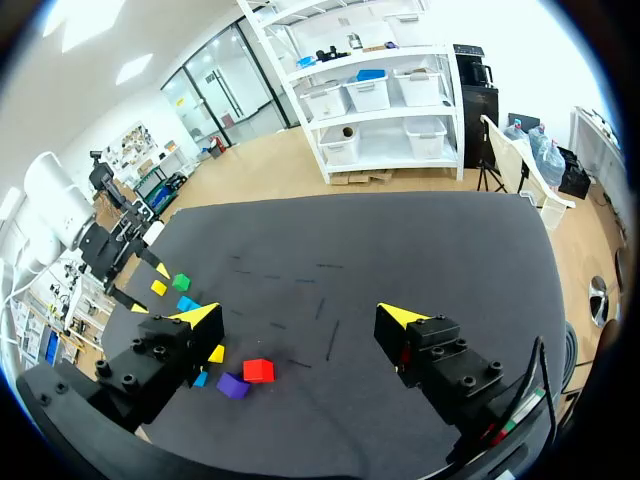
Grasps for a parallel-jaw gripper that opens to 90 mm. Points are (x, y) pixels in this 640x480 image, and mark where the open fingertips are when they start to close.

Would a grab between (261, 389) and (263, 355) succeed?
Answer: Yes

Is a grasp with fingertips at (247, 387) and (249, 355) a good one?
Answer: No

